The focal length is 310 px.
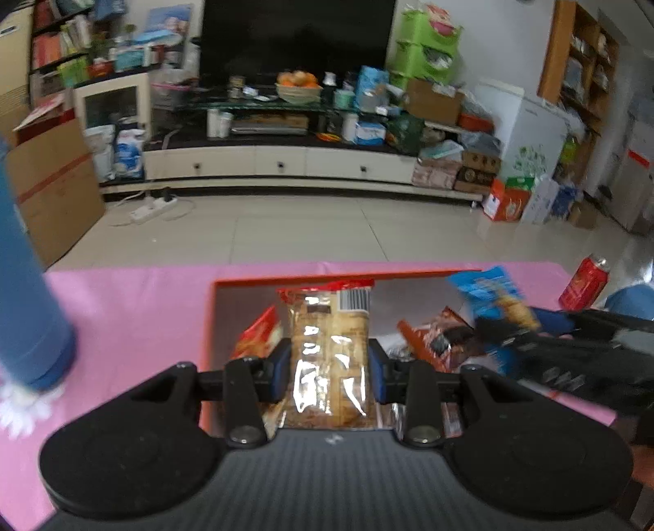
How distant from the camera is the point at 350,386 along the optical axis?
12.8 cm

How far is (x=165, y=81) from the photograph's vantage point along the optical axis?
1094mm

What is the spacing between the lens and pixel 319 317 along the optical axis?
0.485 ft

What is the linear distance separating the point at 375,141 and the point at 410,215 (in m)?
0.41

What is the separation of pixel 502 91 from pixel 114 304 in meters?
2.02

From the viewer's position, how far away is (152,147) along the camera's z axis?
116.5cm

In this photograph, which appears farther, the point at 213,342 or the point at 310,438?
the point at 213,342

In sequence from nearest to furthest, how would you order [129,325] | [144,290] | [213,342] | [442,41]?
[213,342], [129,325], [144,290], [442,41]

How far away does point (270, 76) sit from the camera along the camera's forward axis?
130.2 centimetres

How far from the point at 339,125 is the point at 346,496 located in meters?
1.56

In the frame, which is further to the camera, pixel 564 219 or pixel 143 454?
pixel 564 219

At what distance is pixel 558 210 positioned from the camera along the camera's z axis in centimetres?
181.8

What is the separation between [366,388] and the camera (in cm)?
12.8

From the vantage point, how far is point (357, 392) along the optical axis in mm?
127

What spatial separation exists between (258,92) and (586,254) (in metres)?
2.29

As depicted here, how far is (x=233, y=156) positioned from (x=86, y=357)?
1.22m

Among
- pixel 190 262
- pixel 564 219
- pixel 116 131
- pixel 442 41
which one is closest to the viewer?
pixel 190 262

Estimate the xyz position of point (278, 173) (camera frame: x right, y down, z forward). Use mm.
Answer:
(-282, -467, 1383)

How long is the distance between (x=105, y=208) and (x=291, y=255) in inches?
40.36

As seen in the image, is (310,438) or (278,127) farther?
(278,127)

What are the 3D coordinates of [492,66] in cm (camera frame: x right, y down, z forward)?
(111.6, -147.8, 161.6)

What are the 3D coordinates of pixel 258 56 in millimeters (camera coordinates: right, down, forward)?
(-398, -1093, 1229)

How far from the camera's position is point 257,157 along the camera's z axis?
1310mm
